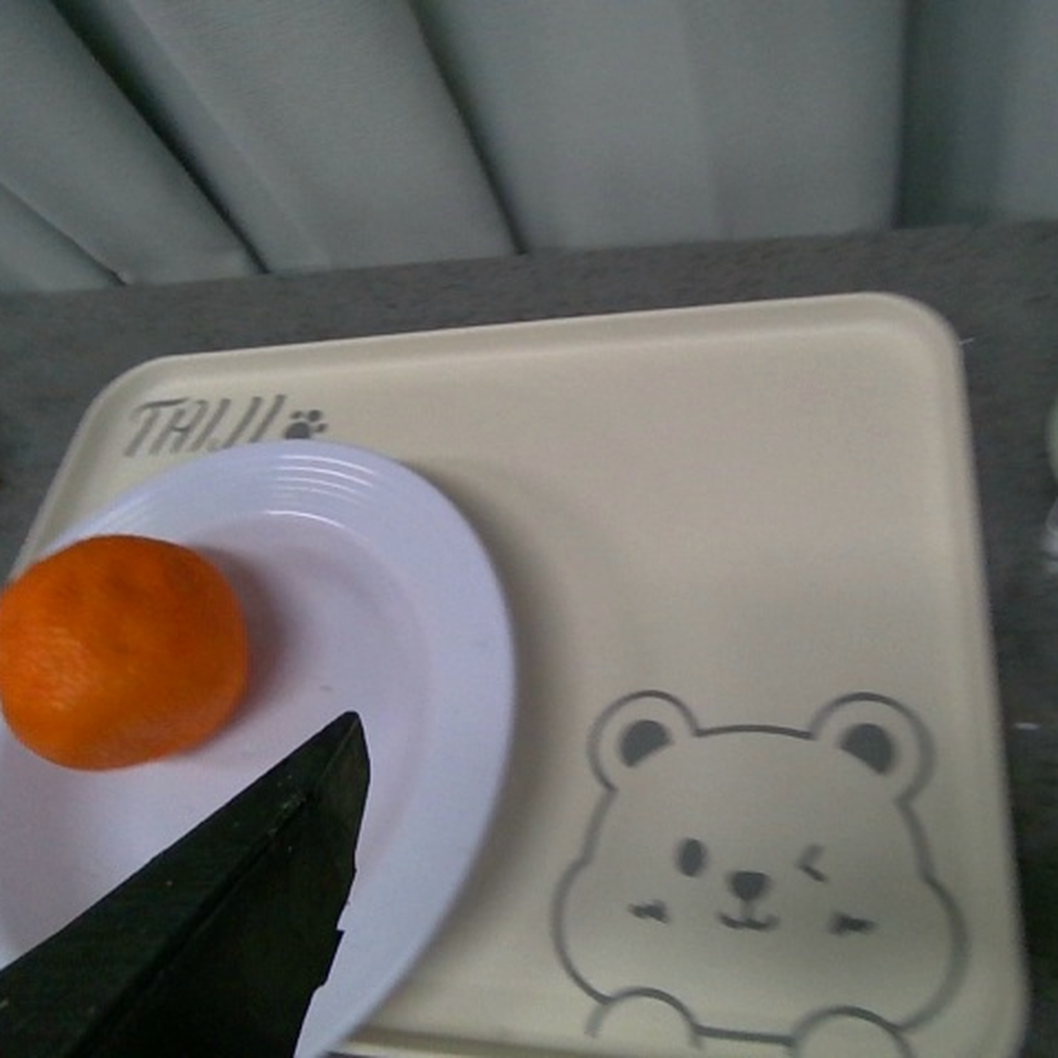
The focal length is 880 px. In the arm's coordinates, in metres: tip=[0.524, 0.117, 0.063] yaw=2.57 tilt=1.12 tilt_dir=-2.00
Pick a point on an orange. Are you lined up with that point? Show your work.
Orange: at (120, 633)
Where the gripper would land if lowered straight down: (834, 952)
Offset right in the picture ≈ -0.193 m
Offset up in the picture ≈ 0.079 m
Picture right, in the arm's axes = (cos(yaw), sin(yaw)) = (cos(2.57), sin(2.57)) = (-0.841, 0.541)
Picture up, in the arm's axes = (-sin(yaw), cos(yaw)) = (-0.541, -0.841)
Move = offset right · picture right + offset up · picture up = -0.193 · (-0.841, 0.541) + 0.079 · (-0.541, -0.841) = (0.120, -0.171) m
Target = tip + move = (0.524, 0.117) + (0.120, -0.171) = (0.644, -0.054) m
Distance to move = √(0.120² + (-0.171)²) = 0.209 m
Lined up (within 0.02 m)? 0.209 ≥ 0.02, so no
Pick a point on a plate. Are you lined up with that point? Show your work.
Plate: at (364, 583)
Where the gripper would land if lowered straight down: (834, 952)
Offset right in the picture ≈ -0.159 m
Offset up in the picture ≈ 0.127 m
Picture right, in the arm's axes = (cos(yaw), sin(yaw)) = (cos(2.57), sin(2.57)) = (-0.841, 0.541)
Picture up, in the arm's axes = (-sin(yaw), cos(yaw)) = (-0.541, -0.841)
Move = offset right · picture right + offset up · picture up = -0.159 · (-0.841, 0.541) + 0.127 · (-0.541, -0.841) = (0.065, -0.193) m
Target = tip + move = (0.524, 0.117) + (0.065, -0.193) = (0.589, -0.076) m
Distance to move = √(0.065² + (-0.193)²) = 0.204 m
Lined up (within 0.02 m)? 0.204 ≥ 0.02, so no
